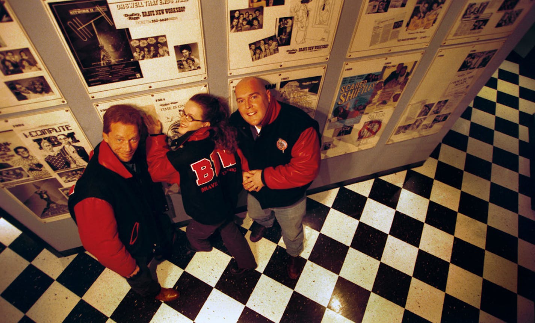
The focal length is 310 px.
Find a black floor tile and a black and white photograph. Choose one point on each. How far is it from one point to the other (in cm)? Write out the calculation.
Black floor tile: at (80, 273), depth: about 230.2 cm
Black and white photograph: at (29, 88), depth: about 143.3 cm
Offset across the image: about 118.7 cm
Depth offset = 230.2 - 143.3 = 86.9 cm
Straight-line distance = sqrt(offset across the image^2 + depth offset^2) = sqrt(118.7^2 + 86.9^2) = 147.1 cm
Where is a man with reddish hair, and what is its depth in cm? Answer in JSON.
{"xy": [123, 205], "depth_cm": 161.2}
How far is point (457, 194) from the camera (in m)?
2.90
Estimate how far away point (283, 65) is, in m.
1.76
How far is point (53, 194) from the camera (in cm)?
192.7
